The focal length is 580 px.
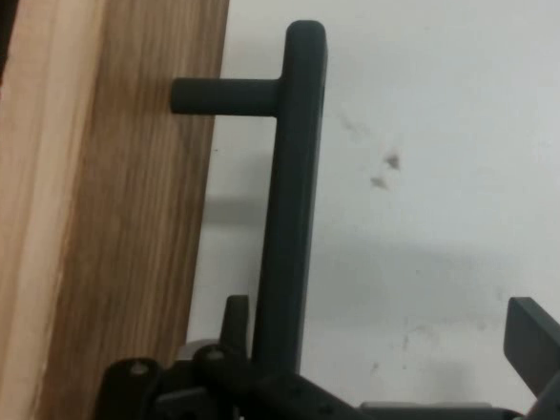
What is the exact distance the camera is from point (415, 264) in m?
0.250

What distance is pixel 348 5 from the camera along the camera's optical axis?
285 millimetres

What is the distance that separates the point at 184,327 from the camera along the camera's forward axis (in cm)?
25.3

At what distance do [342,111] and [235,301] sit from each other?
13.4 cm

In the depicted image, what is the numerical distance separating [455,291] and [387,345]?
3.6 cm

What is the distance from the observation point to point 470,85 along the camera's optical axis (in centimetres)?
26.5

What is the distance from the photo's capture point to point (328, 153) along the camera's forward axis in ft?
0.884

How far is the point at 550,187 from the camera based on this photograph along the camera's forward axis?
0.813 feet

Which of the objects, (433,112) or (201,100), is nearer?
(201,100)

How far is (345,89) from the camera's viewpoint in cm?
27.6

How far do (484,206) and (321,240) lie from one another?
0.234ft

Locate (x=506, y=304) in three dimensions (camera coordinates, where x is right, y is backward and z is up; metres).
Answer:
(0.093, -0.240, -0.039)

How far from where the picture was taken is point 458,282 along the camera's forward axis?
0.805 ft

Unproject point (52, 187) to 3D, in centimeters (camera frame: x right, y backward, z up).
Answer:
(-4.9, -12.6, 0.5)

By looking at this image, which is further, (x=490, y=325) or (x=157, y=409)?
(x=490, y=325)

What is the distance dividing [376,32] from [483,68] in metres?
0.053

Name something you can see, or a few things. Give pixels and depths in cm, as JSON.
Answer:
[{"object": "black bar handle", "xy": [292, 199], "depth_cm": 16.9}]

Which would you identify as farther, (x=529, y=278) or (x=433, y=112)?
(x=433, y=112)
